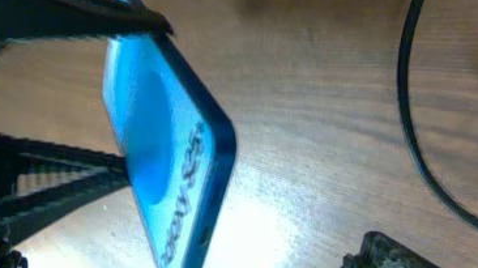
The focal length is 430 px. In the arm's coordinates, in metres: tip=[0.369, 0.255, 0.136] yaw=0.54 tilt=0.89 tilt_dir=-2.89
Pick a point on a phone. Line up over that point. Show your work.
Phone: pixel (171, 123)
Where the gripper would land: (441, 130)
Error right in the image ~ -0.051 m
Error up in the image ~ 0.012 m
Image right, in the arm's axes = (cos(yaw), sin(yaw)) = (cos(0.54), sin(0.54)) = (0.858, 0.514)
Image up, in the arm's axes = (-sin(yaw), cos(yaw)) = (-0.514, 0.858)
Move = error right * image right + error up * image up = -0.051 * (0.858, 0.514) + 0.012 * (-0.514, 0.858) = (-0.050, -0.016) m
Target = tip + move = (0.369, 0.255) + (-0.050, -0.016) = (0.319, 0.239) m
Distance to move = sqrt((-0.050)**2 + (-0.016)**2) = 0.052 m
Lined up already (within 0.02 m)? 0.052 >= 0.02, so no
